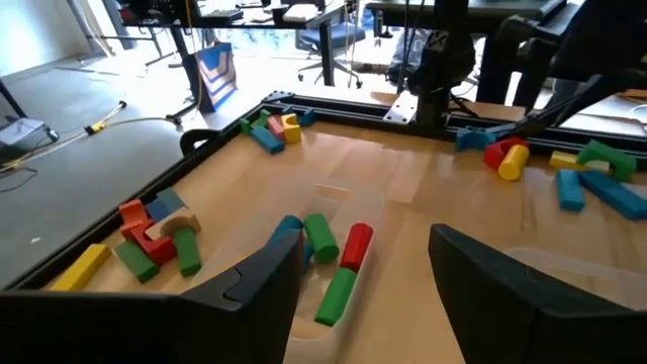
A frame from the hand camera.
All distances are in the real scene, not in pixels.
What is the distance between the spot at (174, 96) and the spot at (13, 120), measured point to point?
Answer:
About 4.3 ft
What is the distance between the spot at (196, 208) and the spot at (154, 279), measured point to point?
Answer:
About 0.4 ft
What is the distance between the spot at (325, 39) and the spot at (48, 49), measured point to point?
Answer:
About 13.1 ft
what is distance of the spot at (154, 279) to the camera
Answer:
About 1.3 ft
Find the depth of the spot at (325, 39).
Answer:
About 7.3 ft
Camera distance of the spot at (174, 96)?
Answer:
About 10.8 ft
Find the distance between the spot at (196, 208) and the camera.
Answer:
About 1.6 ft
